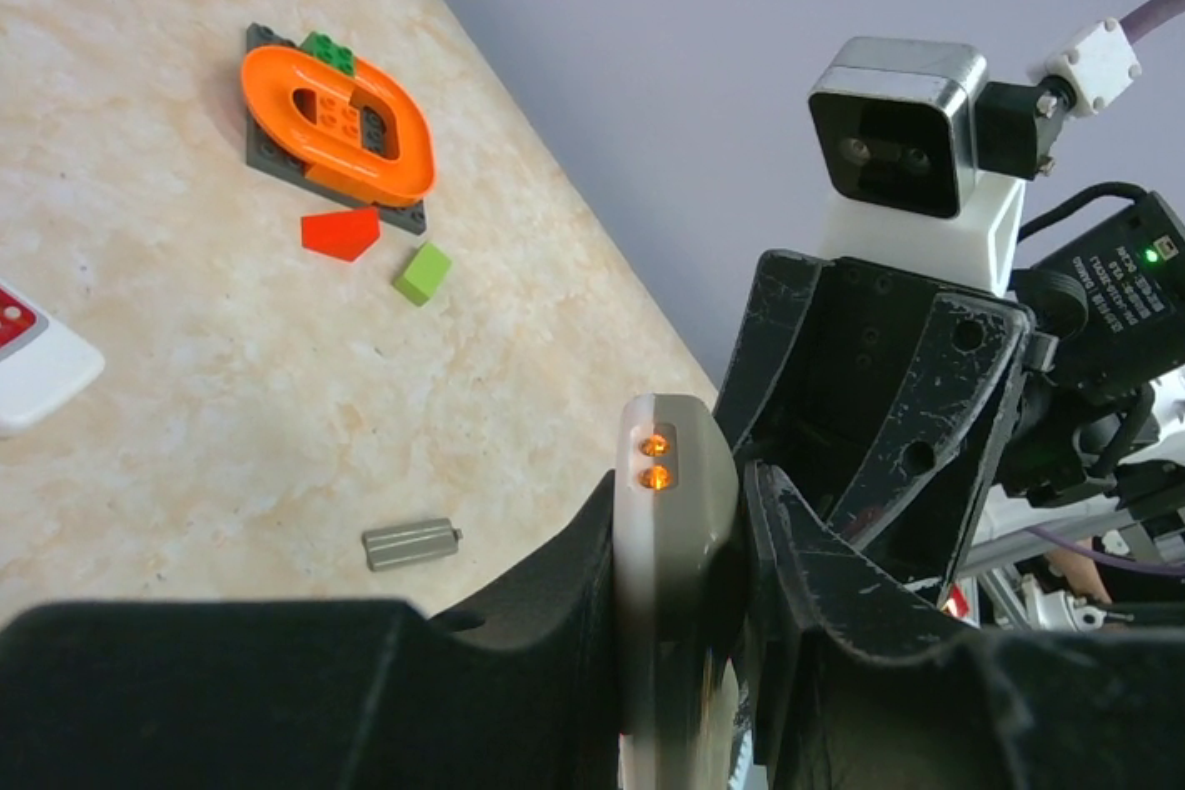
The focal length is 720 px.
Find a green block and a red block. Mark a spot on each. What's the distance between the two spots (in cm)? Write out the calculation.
Green block: pixel (429, 265), depth ≈ 53.5 cm
Red block: pixel (340, 232), depth ≈ 47.6 cm
Offset in the image plane ≈ 3.9 cm
Depth offset = 53.5 − 47.6 = 5.9 cm
Total distance = √(offset in the image plane² + depth offset²) = √(3.9² + 5.9²) = 7.1 cm
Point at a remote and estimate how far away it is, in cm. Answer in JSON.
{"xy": [40, 364], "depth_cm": 31.0}
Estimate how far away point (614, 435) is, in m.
0.651
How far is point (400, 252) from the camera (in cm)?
53.6
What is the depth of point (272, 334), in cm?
42.3
